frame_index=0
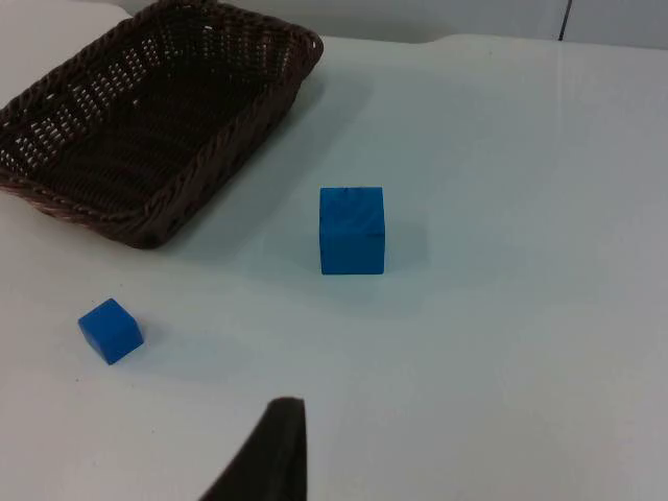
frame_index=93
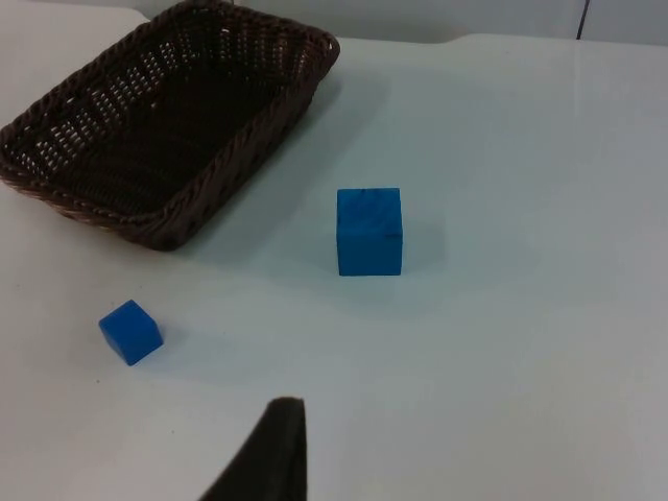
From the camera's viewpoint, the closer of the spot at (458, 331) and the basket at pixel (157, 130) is the spot at (458, 331).
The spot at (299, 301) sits 492 mm from the camera.
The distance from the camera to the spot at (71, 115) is 571 mm.
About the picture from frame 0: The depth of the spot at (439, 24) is 730 mm.
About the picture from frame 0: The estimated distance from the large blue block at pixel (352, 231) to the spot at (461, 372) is 128 mm.
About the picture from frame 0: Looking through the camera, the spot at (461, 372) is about 445 mm away.
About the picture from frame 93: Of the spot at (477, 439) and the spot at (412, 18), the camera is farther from the spot at (412, 18).
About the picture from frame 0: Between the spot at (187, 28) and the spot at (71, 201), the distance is 275 mm.
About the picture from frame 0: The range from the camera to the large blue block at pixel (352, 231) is 468 mm.
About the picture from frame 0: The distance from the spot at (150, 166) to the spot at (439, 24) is 374 mm.
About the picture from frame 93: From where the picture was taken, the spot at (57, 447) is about 423 mm away.
